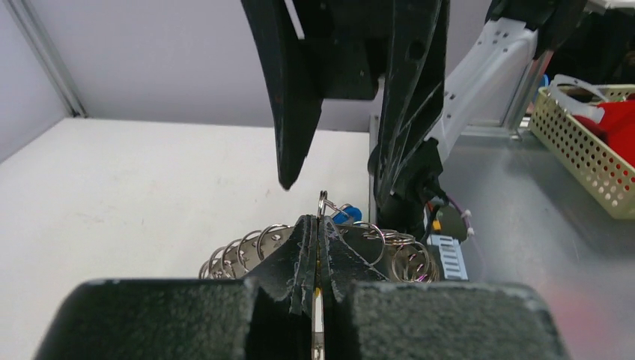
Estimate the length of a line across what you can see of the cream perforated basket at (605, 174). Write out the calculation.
True size: about 7.3 cm
Opposite edges: (569, 170), (601, 140)
Size in the image = sqrt((601 - 569)^2 + (170 - 140)^2) = 44 px
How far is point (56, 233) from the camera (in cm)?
47.3
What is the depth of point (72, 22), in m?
0.662
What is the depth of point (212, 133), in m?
0.670
